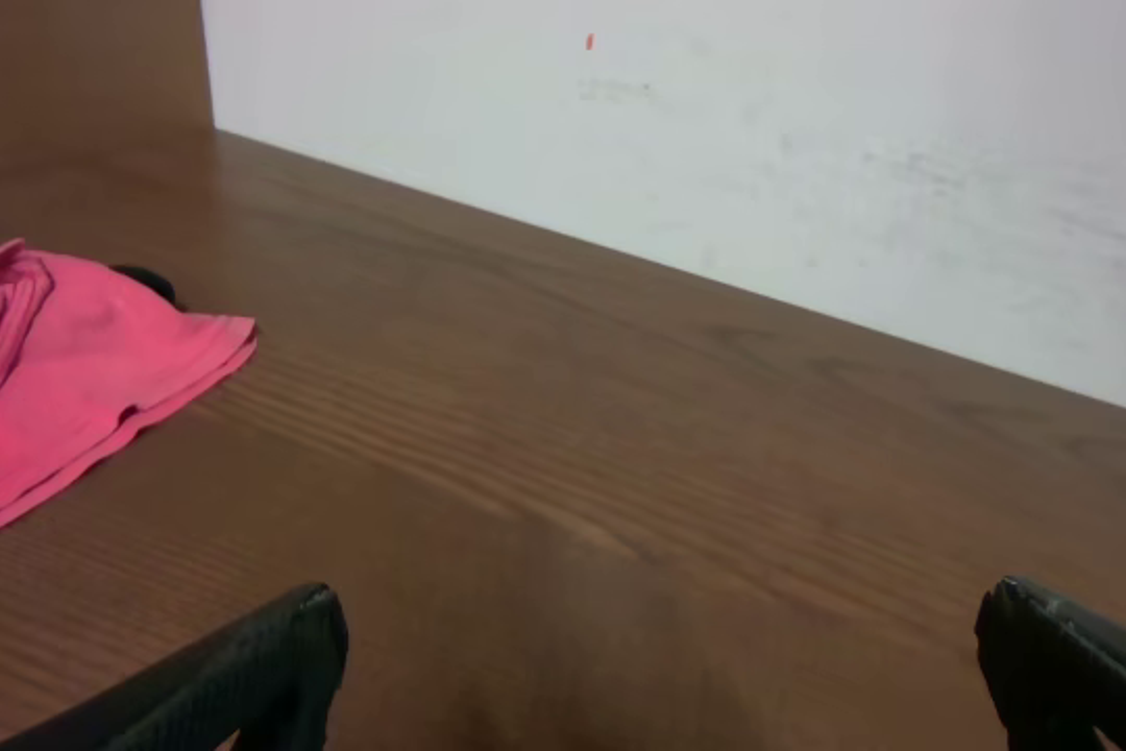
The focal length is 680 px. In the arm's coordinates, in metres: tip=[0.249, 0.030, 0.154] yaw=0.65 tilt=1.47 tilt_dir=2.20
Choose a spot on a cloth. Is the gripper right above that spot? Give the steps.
Cloth: pixel (105, 361)
Where the gripper would land: below the picture
Gap right in the picture ≈ -0.253 m
Gap up in the picture ≈ 0.230 m
Picture right, in the arm's axes = (cos(yaw), sin(yaw)) = (cos(0.65), sin(0.65)) = (0.796, 0.605)
Picture up, in the arm's axes = (-sin(yaw), cos(yaw)) = (-0.605, 0.796)
Move = gap right * picture right + gap up * picture up = -0.253 * (0.796, 0.605) + 0.230 * (-0.605, 0.796) = (-0.341, 0.030) m
Goal = tip + move = (0.249, 0.030) + (-0.341, 0.030) = (-0.092, 0.060) m
Length of the move = sqrt((-0.341)^2 + 0.030^2) = 0.342 m
Lined up (within 0.02 m)? 0.342 >= 0.02, so no
